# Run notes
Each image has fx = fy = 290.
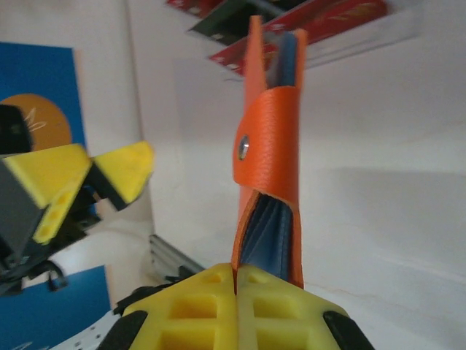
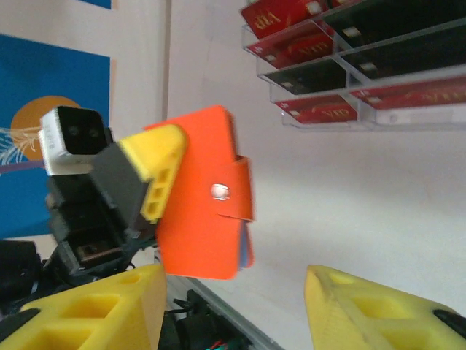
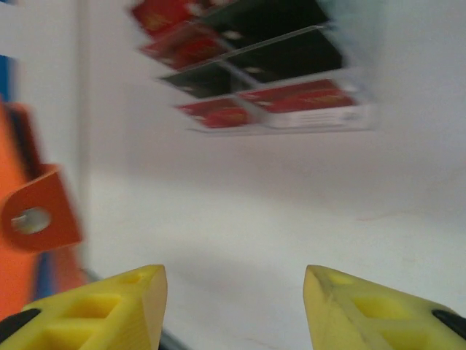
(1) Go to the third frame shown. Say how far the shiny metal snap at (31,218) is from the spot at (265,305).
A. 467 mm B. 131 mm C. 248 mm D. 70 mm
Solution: C
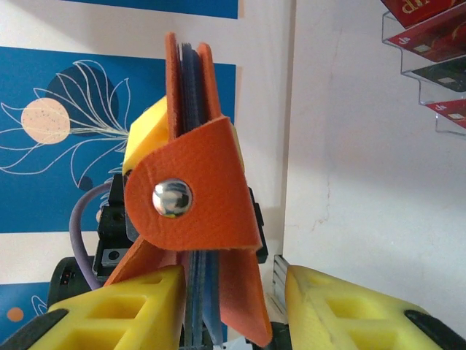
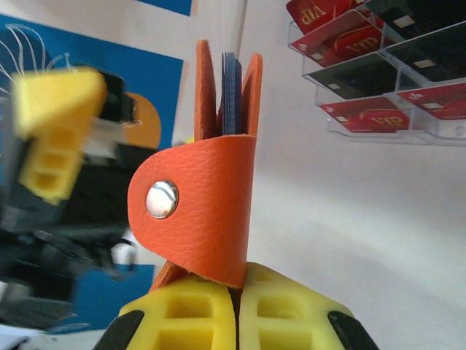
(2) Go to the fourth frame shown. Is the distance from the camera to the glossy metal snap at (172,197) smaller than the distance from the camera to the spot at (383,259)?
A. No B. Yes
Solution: B
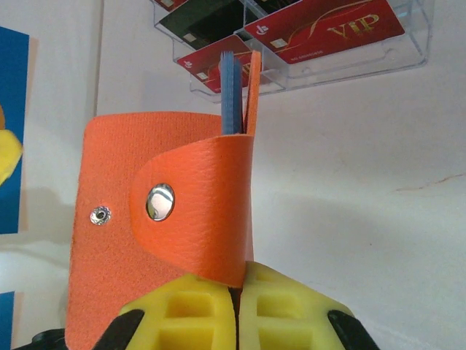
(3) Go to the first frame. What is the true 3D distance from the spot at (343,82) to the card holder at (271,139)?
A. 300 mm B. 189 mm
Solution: B
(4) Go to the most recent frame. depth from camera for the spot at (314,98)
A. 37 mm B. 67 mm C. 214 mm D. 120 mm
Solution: C
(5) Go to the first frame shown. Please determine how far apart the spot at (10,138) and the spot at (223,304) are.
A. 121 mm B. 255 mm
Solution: B
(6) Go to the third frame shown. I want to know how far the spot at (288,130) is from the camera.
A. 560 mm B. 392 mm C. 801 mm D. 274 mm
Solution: D
